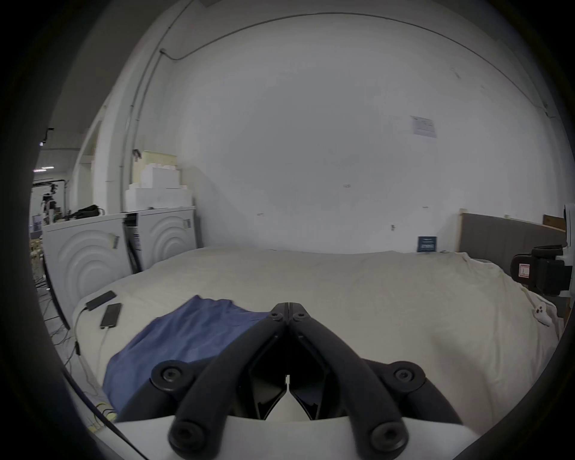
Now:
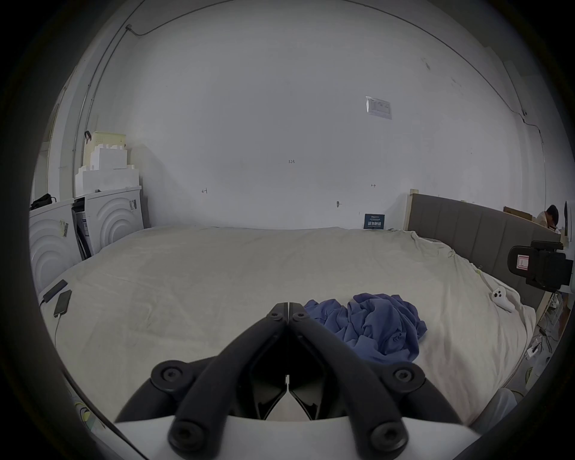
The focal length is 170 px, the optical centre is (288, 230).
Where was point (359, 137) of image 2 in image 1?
[409, 158]
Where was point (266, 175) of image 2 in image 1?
[323, 200]
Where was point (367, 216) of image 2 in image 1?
[419, 238]
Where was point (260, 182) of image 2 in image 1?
[317, 206]
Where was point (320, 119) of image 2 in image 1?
[372, 143]
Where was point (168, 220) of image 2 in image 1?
[222, 240]
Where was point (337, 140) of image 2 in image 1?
[390, 163]
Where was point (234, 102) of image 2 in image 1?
[286, 127]
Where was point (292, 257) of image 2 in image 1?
[357, 283]
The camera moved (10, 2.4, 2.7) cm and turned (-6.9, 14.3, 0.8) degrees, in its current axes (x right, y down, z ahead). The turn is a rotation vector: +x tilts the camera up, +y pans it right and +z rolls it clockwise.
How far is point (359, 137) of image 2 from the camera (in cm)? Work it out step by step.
Same point in image 1: (409, 158)
Lens distortion: too large to triangulate
Estimated depth: about 103.8 cm
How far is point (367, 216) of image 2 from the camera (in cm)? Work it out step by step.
Same point in image 1: (419, 238)
Lens distortion: too large to triangulate
Estimated depth: about 119.2 cm
